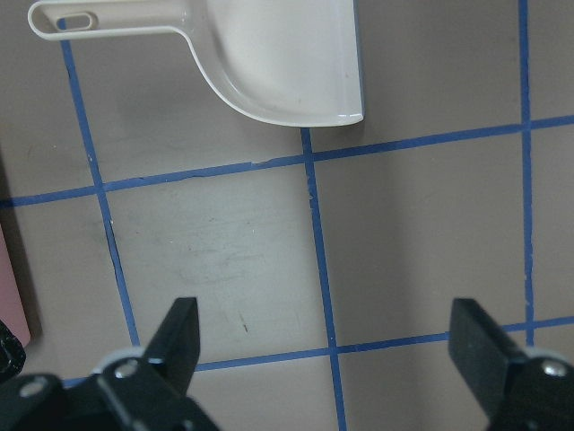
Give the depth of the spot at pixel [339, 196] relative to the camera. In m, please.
about 0.49 meters
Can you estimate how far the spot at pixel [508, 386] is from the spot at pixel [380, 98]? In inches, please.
about 16 inches
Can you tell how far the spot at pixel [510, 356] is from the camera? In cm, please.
about 11 centimeters
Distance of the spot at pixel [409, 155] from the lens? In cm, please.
about 47 centimeters
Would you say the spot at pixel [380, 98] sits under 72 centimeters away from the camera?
yes
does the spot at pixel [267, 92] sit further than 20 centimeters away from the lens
yes
